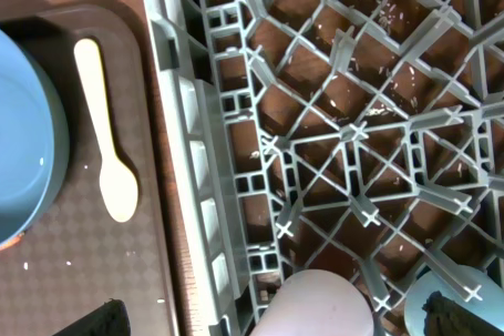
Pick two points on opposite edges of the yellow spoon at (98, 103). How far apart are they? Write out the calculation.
Physical size: about 16.2 cm
Endpoints: (82, 39), (127, 220)
Size in pixels = sqrt((127 - 82)^2 + (220 - 39)^2) = 187 px
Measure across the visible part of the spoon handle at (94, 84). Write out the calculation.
Physical size: about 10.3 cm
Endpoints: (84, 39), (110, 157)
Size in pixels = sqrt((110 - 84)^2 + (157 - 39)^2) = 121 px
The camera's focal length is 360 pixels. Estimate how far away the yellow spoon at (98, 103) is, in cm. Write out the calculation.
Distance = focal length * physical size / size in pixels = 360 * 16.2 / 187 = 31.2 cm
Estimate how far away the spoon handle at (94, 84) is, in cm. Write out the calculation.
Distance = focal length * physical size / size in pixels = 360 * 10.3 / 121 = 30.6 cm
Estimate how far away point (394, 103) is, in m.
0.285
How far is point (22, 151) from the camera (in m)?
0.332
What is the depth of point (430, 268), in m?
0.287
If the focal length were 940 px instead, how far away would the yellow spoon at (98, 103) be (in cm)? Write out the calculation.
Distance = focal length * physical size / size in pixels = 940 * 16.2 / 187 = 81.4 cm
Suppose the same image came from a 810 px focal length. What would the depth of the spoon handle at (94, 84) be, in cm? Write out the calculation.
Distance = focal length * physical size / size in pixels = 810 * 10.3 / 121 = 69.0 cm
